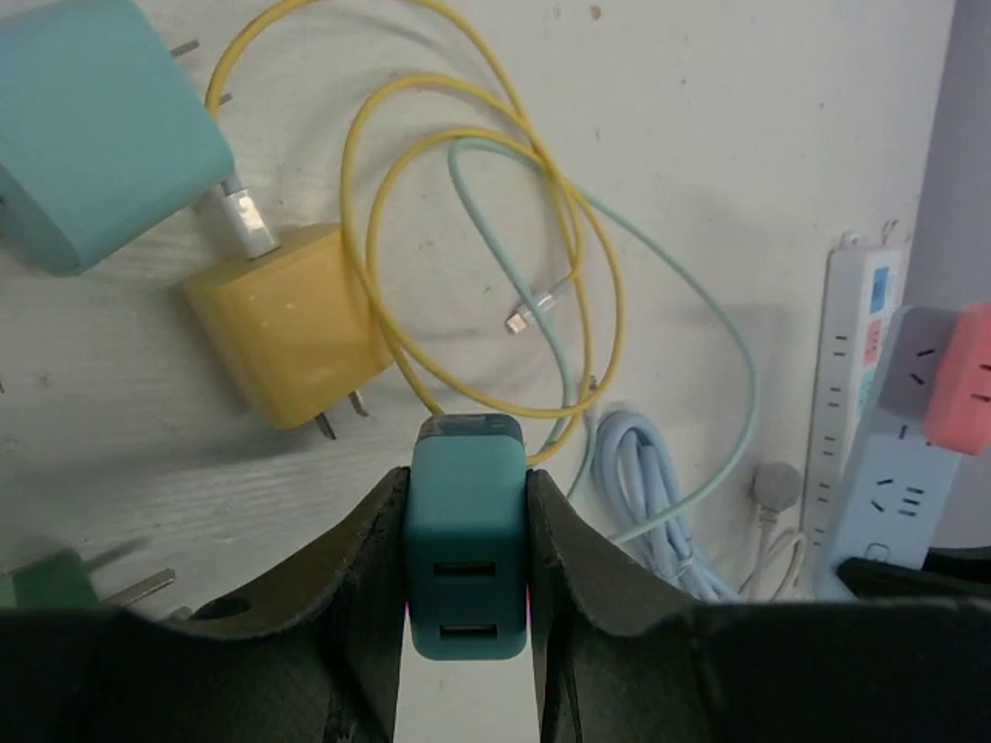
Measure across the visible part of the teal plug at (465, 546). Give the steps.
Real size ≈ 5.5 cm
Opposite edges: (465, 415), (465, 660)
Apparent size = 660 - 415 = 245 px
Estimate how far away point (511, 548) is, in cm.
12.3
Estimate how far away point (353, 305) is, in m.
0.162
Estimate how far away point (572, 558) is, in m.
0.089
